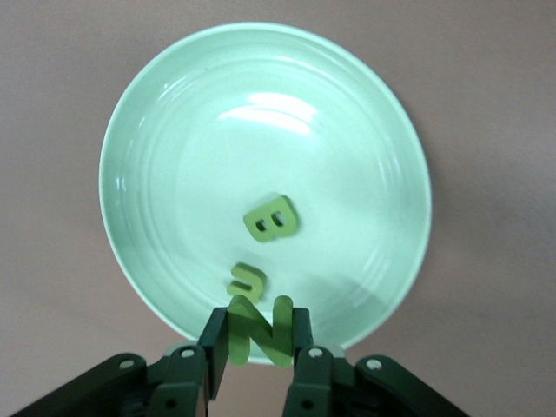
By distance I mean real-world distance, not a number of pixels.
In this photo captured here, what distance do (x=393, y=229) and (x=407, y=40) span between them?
102 mm

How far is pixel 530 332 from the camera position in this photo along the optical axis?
19.7 cm

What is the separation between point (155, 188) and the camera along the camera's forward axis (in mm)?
226

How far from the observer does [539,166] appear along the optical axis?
17.6cm

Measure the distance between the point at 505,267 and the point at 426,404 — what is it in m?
0.136

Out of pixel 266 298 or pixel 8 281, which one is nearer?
pixel 266 298

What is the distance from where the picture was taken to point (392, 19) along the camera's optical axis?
0.579 feet

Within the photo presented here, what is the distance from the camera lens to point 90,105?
0.234 meters

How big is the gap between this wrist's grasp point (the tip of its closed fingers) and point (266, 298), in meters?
0.065

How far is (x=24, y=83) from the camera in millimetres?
243

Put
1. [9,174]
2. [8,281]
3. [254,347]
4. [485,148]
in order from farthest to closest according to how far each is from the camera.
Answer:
1. [8,281]
2. [9,174]
3. [254,347]
4. [485,148]

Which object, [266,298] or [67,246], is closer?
[266,298]

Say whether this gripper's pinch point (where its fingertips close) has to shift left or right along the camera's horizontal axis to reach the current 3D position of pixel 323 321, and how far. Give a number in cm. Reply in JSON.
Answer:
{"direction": "right", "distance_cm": 3.7}

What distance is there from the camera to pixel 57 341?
0.299 m

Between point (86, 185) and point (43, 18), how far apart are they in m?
0.115

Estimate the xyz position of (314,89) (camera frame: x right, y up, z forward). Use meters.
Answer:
(0.018, 0.068, 0.186)

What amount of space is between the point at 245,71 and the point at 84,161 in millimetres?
142

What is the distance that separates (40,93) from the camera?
242 millimetres

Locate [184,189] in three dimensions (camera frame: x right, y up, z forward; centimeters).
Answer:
(-6.4, 1.5, 22.5)

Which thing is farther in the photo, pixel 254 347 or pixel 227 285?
pixel 227 285

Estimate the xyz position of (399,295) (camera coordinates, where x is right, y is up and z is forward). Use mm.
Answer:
(64, -45, 182)

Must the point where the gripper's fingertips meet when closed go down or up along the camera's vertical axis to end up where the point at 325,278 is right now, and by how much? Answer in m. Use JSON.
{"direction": "up", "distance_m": 0.020}

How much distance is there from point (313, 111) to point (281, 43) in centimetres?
4.0

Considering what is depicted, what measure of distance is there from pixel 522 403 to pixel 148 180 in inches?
10.93

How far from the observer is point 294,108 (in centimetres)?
19.5

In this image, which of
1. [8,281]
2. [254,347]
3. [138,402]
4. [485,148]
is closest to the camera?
[138,402]

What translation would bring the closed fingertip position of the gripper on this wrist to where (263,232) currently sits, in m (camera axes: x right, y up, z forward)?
(0.000, 0.050, 0.046)
